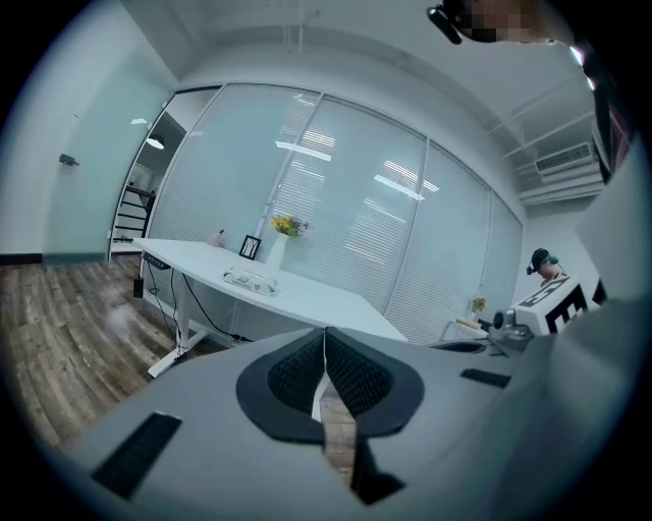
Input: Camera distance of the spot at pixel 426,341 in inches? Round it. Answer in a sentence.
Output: The spot at pixel 426,341 sits 48in from the camera.
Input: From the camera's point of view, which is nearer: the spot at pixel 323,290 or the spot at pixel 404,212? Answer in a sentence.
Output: Between the spot at pixel 323,290 and the spot at pixel 404,212, the one that comes first in depth is the spot at pixel 323,290.
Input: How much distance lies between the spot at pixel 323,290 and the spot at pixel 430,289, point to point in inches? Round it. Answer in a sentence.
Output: distance from the spot at pixel 323,290 to the spot at pixel 430,289 is roughly 40in
